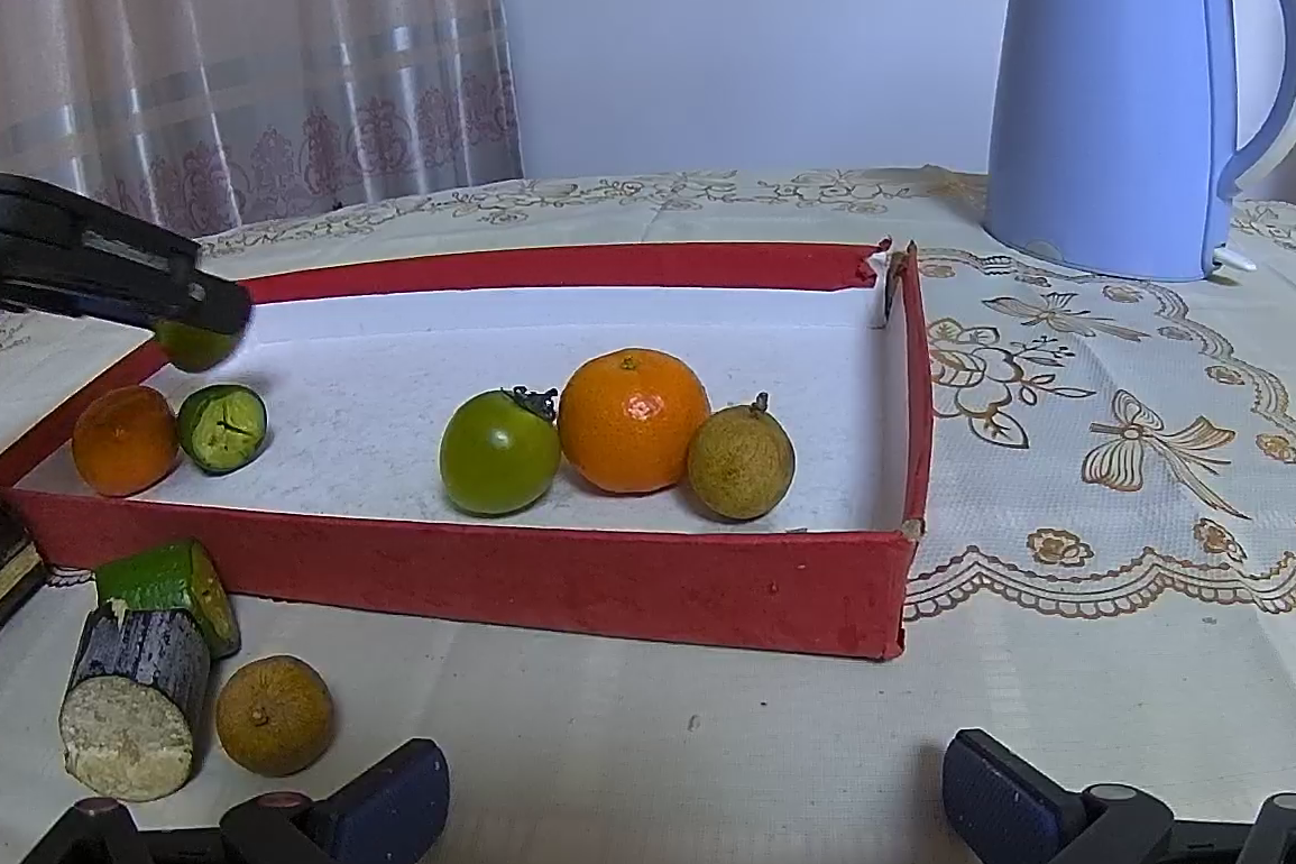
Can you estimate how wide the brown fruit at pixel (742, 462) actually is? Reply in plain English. Something like 29 mm.
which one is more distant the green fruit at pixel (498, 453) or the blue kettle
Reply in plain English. The blue kettle is the more distant one.
